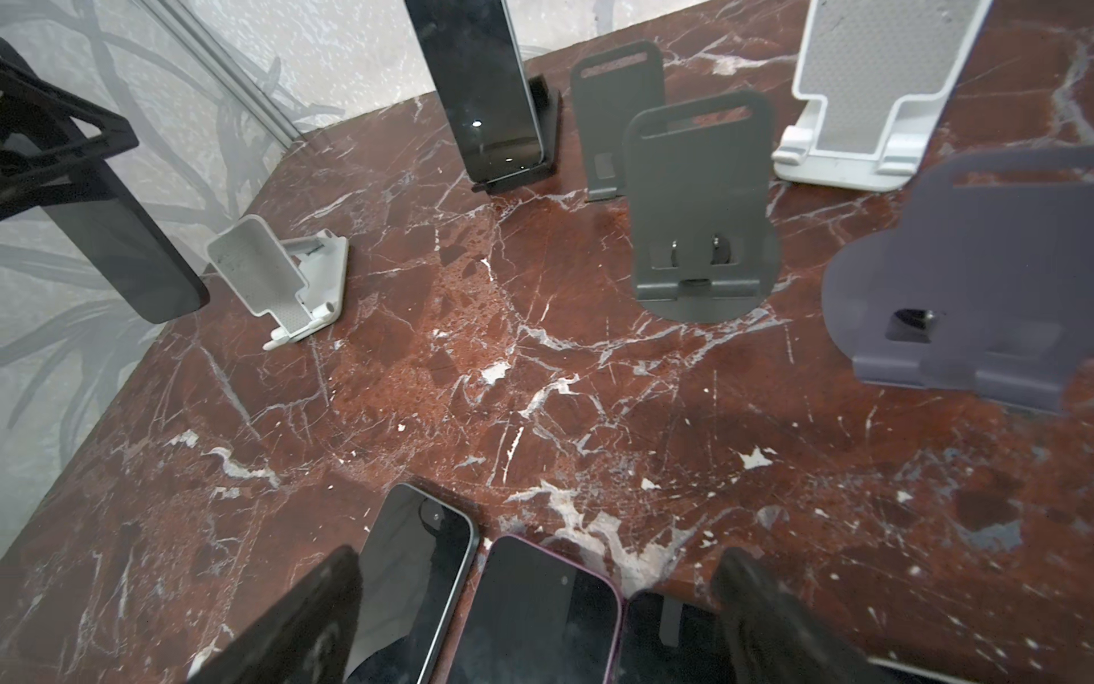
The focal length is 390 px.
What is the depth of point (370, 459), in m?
0.273
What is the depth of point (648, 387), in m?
0.216
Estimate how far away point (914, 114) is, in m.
0.193
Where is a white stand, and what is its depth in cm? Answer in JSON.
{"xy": [278, 288], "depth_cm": 34.0}
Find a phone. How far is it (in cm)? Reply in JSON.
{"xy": [541, 628], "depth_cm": 17.5}
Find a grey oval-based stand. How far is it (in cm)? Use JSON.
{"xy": [959, 297], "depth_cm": 13.4}
